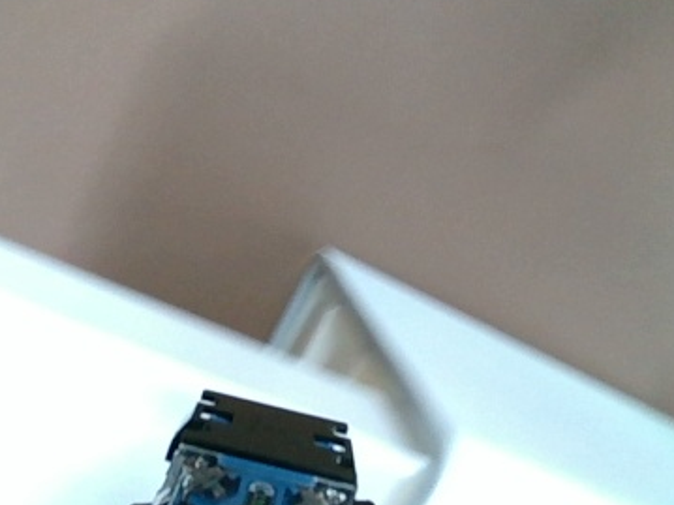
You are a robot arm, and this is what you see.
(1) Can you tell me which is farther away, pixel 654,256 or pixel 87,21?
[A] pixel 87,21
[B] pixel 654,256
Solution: B
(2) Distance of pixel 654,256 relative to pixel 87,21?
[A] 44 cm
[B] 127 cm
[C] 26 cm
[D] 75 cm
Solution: A
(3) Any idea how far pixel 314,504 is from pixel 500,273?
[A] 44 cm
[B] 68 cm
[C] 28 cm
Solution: A
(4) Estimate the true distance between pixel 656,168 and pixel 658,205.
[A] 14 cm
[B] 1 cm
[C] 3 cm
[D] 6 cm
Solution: C
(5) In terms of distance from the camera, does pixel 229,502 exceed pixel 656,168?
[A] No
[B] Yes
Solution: A
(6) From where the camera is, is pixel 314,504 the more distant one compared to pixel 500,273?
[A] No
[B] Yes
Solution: A
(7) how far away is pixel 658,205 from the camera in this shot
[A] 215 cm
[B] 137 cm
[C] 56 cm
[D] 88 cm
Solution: C
